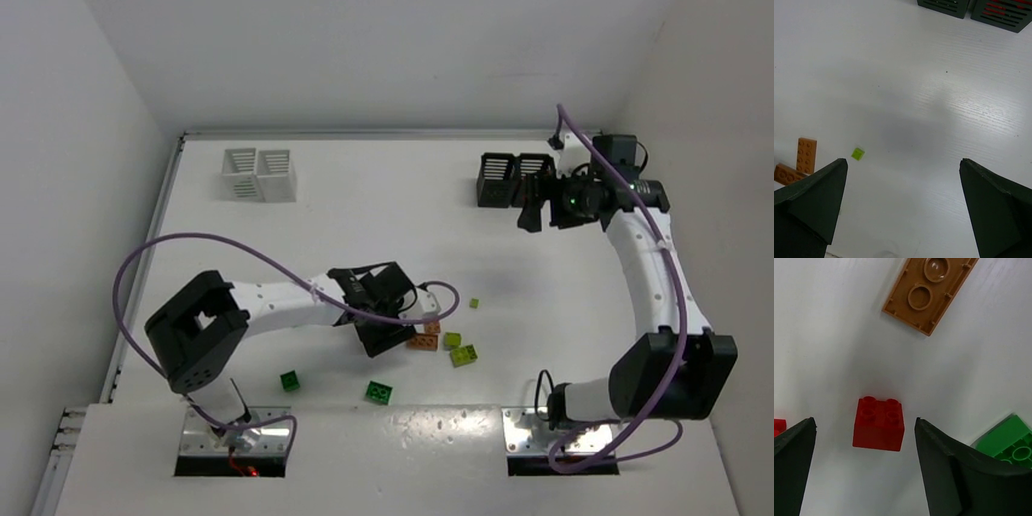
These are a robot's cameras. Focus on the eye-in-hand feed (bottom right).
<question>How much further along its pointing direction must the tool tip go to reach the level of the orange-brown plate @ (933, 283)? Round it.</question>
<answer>4 centimetres</answer>
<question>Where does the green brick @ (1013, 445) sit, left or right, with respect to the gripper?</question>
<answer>Right</answer>
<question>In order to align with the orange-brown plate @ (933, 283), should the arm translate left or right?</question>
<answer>Right</answer>
